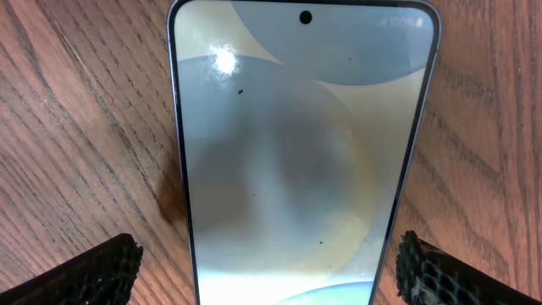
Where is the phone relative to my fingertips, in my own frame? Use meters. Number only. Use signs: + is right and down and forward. (0.009, -0.033, 0.010)
